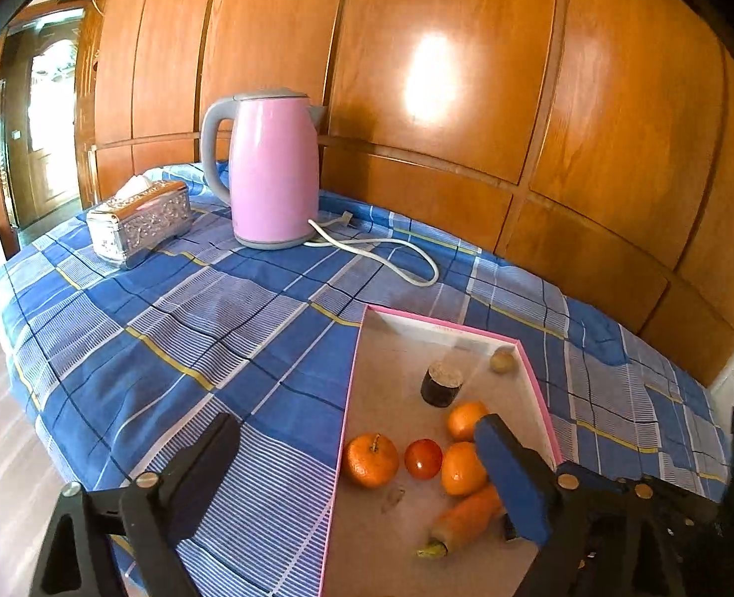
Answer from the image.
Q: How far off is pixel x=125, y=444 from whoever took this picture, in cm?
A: 15.8
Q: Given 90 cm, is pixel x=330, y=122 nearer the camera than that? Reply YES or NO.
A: YES
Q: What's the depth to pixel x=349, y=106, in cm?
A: 48.9
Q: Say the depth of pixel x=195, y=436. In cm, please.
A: 18.9
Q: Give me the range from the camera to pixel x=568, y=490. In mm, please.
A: 59
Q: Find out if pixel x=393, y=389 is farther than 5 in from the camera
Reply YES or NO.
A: YES
